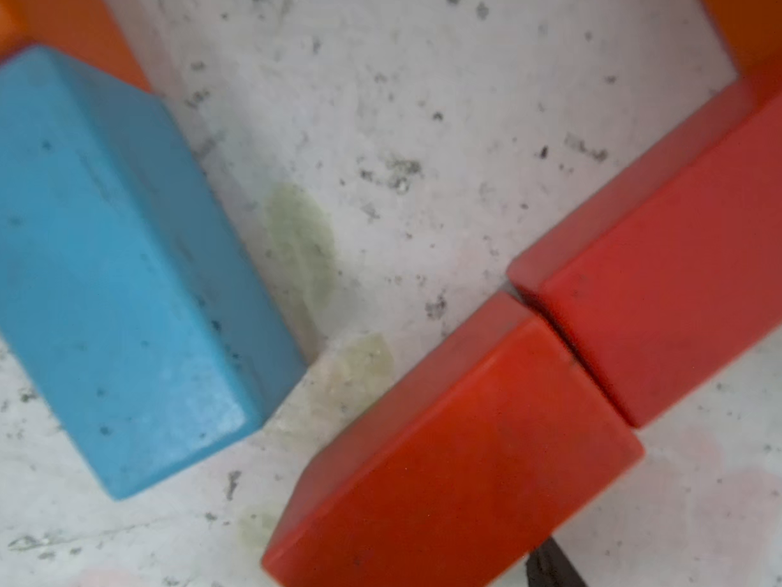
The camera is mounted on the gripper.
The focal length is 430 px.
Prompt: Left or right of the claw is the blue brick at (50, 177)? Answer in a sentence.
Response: Relative to the gripper, the blue brick at (50, 177) is on the left.

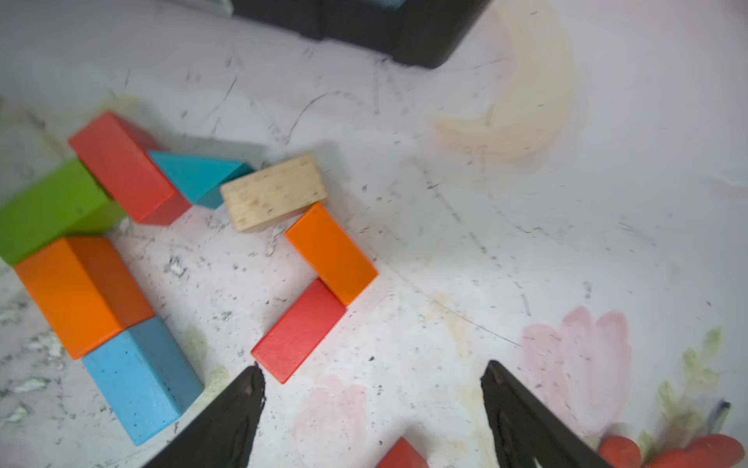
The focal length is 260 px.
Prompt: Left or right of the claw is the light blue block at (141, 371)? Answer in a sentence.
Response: Relative to the gripper, the light blue block at (141, 371) is on the left.

